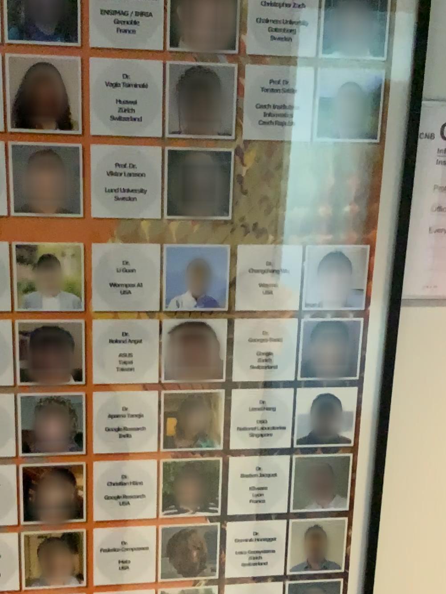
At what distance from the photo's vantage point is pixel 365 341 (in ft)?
2.63

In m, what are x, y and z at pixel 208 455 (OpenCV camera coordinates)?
(-0.02, 0.18, 0.79)

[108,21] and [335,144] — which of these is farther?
[335,144]

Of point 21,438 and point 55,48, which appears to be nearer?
point 55,48

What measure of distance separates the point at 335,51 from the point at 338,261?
21cm

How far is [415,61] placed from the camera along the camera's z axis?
780 mm

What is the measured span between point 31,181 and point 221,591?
0.51m

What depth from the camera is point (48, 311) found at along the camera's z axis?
28.8 inches

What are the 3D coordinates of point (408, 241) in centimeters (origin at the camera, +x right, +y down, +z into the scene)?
(21, -6, 81)

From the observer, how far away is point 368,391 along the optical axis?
82cm

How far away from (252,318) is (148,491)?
0.74ft

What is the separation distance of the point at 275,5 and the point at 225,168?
0.16 m

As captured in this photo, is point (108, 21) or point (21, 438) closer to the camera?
point (108, 21)

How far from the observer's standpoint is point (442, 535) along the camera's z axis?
0.90m

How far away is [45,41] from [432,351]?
1.77ft

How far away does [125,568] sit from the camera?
0.80m

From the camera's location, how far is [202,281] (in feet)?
2.48

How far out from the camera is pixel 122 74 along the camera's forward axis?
70 centimetres

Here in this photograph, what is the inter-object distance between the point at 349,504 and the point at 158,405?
26 cm

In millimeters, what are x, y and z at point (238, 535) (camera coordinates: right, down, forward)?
(19, 276, 815)

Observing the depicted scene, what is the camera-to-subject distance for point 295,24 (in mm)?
729
